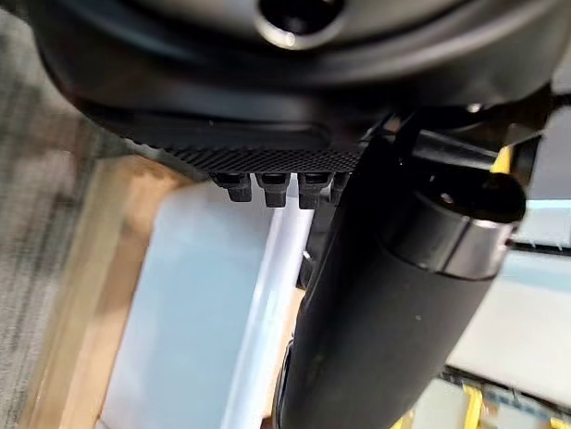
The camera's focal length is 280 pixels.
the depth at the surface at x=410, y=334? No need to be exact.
About 7 cm

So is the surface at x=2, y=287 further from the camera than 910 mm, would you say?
Nope

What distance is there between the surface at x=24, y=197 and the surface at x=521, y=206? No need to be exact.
About 61 cm

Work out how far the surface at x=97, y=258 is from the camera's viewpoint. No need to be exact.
About 44 cm

